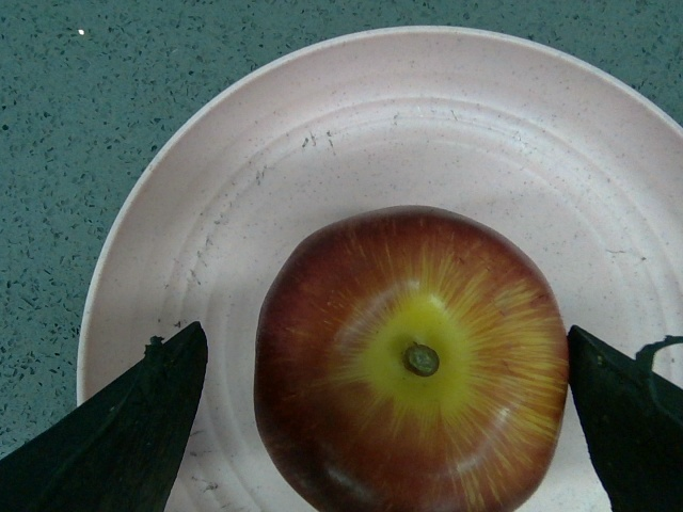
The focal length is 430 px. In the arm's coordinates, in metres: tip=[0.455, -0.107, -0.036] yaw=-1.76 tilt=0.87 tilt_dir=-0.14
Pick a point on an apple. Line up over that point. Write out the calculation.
Apple: at (411, 376)
Going straight down, the gripper lands at: (383, 339)
Offset right in the image ≈ 0.005 m
Offset up in the image ≈ -0.009 m
Image right, in the arm's axes = (cos(yaw), sin(yaw)) = (cos(-1.76), sin(-1.76)) = (-0.188, -0.982)
Image up, in the arm's axes = (-sin(yaw), cos(yaw)) = (0.982, -0.188)
Move = offset right × image right + offset up × image up = 0.005 × (-0.188, -0.982) + (-0.009) × (0.982, -0.188) = (-0.010, -0.003) m
New position = tip + move = (0.455, -0.107) + (-0.010, -0.003) = (0.445, -0.110) m
Length of the move = √((-0.010)² + (-0.003)²) = 0.010 m
Already lined up (within 0.02 m)? 0.010 < 0.02, so yes
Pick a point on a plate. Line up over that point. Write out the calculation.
Plate: at (496, 128)
Going straight down, the gripper lands at: (383, 339)
Offset right in the image ≈ 0.047 m
Offset up in the image ≈ 0.088 m
Image right, in the arm's axes = (cos(yaw), sin(yaw)) = (cos(-1.76), sin(-1.76)) = (-0.188, -0.982)
Image up, in the arm's axes = (-sin(yaw), cos(yaw)) = (0.982, -0.188)
Move = offset right × image right + offset up × image up = 0.047 × (-0.188, -0.982) + 0.088 × (0.982, -0.188) = (0.078, -0.063) m
New position = tip + move = (0.455, -0.107) + (0.078, -0.063) = (0.533, -0.170) m
Length of the move = √(0.078² + (-0.063)²) = 0.100 m
Already lined up (within 0.02 m)? 0.100 ≥ 0.02, so no
